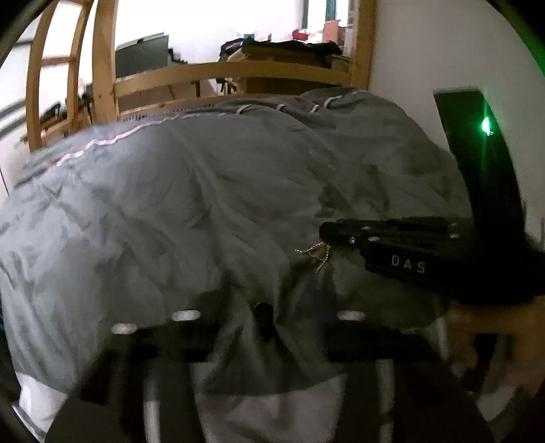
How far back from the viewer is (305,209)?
228mm

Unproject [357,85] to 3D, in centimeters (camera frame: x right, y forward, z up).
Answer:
(40.9, 75.9, 66.5)

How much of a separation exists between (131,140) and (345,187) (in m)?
0.433

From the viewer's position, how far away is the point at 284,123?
1.162ft

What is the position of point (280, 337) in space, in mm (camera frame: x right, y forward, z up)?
(7, 134, -78)

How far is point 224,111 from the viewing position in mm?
457

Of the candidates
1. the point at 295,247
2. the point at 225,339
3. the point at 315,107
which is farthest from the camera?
the point at 315,107

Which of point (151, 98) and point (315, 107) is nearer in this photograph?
point (315, 107)

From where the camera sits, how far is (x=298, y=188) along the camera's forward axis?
0.250 m

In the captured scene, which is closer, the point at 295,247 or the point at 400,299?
the point at 400,299

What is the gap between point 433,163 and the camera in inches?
10.02

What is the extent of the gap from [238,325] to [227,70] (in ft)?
2.743

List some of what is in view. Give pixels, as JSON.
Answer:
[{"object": "small dark ring", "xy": [263, 319]}, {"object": "white wall", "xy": [425, 51]}]

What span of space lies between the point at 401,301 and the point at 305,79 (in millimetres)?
896

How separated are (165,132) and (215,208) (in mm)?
261

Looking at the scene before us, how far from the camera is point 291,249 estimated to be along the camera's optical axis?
0.633 ft

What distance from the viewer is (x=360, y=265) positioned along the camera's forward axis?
0.172 metres

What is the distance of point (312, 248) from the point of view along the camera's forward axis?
0.193m
